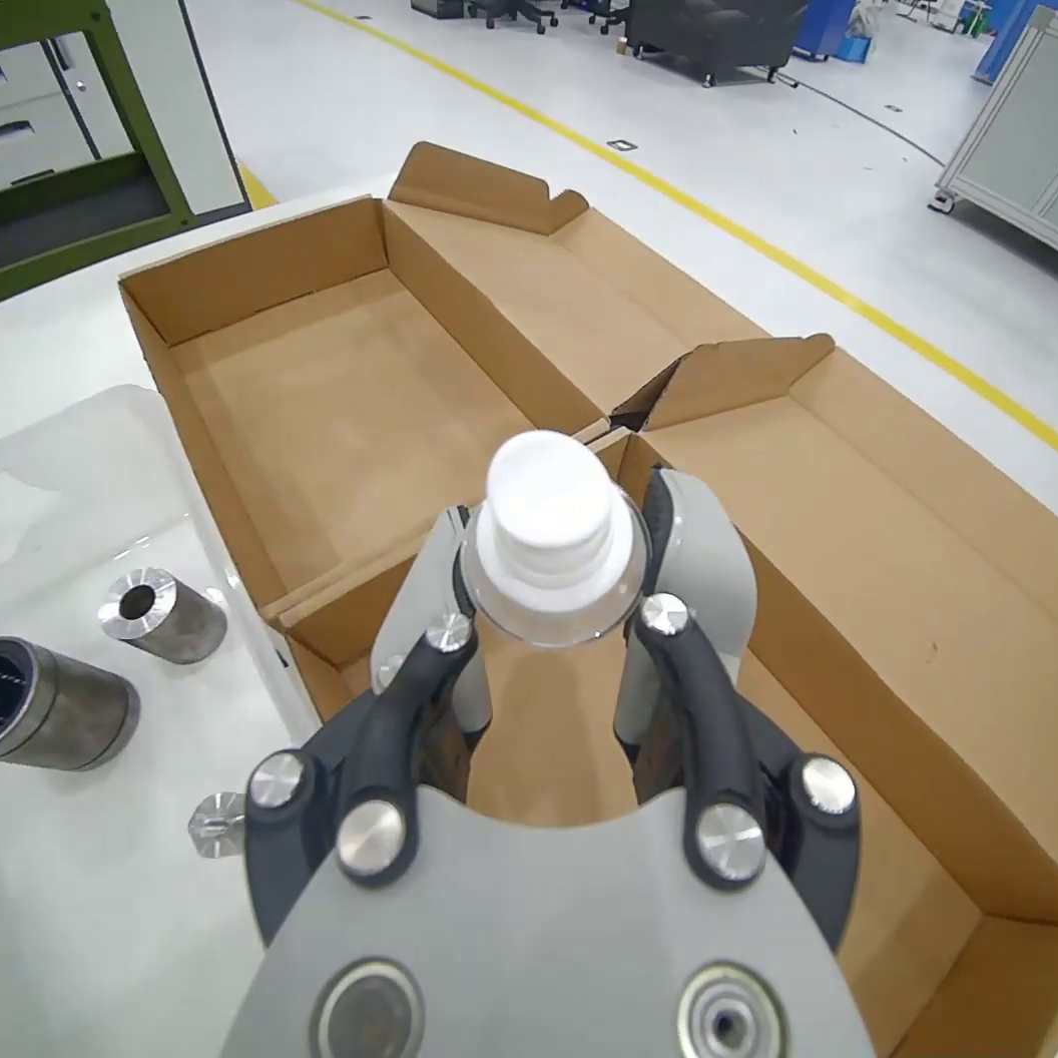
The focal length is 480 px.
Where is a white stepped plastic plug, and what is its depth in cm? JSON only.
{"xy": [545, 490], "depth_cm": 8.4}
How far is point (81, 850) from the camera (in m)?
0.219
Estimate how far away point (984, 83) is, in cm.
413.2
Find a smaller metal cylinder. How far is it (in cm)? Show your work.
Position in the image: (162, 612)
Endpoints: (148, 652), (182, 582)
Apparent size = √((182 - 148)² + (652 - 582)²) = 78 px
True size ≈ 3.9 cm
Depth = focal length · true size / apparent size = 480 · 3.9 / 78 = 24.0 cm
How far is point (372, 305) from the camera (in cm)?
43.1
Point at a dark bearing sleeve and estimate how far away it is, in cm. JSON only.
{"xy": [37, 706], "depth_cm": 19.4}
